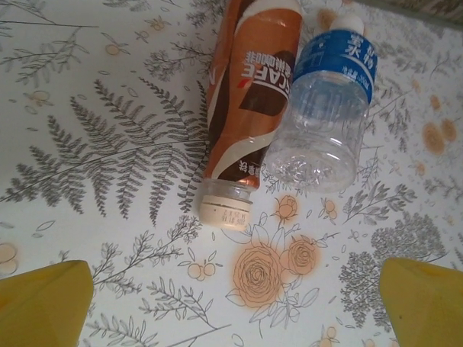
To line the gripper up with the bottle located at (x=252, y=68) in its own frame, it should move 0.011 m to the right and 0.045 m up.
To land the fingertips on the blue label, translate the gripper 0.082 m to the right, 0.051 m up and 0.162 m forward.
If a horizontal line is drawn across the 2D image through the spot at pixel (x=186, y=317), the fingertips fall above it.
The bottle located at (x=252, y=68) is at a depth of 0.182 m.
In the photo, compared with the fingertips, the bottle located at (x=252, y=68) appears higher.
